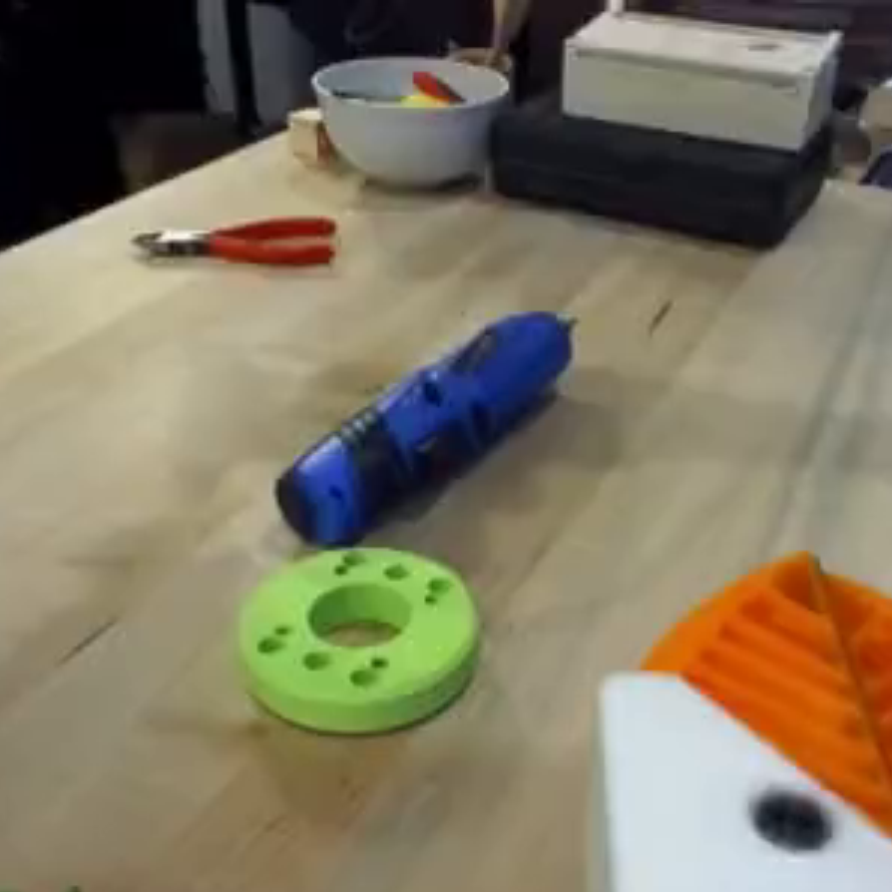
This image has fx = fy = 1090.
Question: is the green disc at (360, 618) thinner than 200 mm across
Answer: yes

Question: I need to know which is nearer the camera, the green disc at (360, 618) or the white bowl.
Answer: It looks like the green disc is nearer.

